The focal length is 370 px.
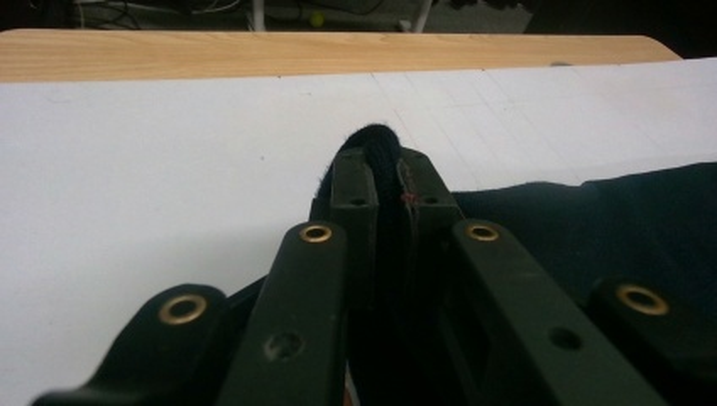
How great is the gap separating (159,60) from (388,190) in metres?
0.28

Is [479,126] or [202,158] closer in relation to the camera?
[202,158]

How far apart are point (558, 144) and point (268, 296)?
0.31 m

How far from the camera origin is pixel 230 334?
0.06 meters

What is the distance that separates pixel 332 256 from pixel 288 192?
15.0 cm

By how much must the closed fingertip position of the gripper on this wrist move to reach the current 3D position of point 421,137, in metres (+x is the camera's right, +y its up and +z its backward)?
(0.042, 0.044, -0.165)

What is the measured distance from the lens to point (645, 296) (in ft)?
0.20

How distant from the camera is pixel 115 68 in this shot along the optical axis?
0.28 m

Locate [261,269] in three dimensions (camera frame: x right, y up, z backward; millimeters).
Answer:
(-49, -33, -183)

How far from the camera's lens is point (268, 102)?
0.26 meters

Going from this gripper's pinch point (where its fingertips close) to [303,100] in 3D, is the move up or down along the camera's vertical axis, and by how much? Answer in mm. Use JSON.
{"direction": "up", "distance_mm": 71}

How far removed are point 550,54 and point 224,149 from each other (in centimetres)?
42.3

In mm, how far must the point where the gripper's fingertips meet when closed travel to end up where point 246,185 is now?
126

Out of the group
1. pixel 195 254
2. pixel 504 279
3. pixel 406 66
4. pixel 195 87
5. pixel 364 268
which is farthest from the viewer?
pixel 406 66

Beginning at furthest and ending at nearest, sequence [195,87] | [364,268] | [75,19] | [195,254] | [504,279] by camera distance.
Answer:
[75,19] → [195,87] → [195,254] → [364,268] → [504,279]

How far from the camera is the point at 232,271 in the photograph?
17.9 centimetres

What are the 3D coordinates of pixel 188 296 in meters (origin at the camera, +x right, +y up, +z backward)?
(-0.030, -0.016, -0.064)

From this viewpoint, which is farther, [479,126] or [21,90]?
[479,126]

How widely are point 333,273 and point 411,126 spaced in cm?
23.0

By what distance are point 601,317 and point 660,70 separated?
0.54 m

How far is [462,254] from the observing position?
72mm

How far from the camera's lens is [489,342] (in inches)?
2.54

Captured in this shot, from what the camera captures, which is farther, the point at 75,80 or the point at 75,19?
the point at 75,19

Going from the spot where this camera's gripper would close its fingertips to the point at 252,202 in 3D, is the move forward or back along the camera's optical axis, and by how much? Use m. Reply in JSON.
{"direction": "forward", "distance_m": 0.099}

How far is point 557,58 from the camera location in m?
0.45

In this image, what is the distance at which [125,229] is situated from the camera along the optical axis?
0.591 ft

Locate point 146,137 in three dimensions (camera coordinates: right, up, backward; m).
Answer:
(-0.128, 0.039, -0.219)
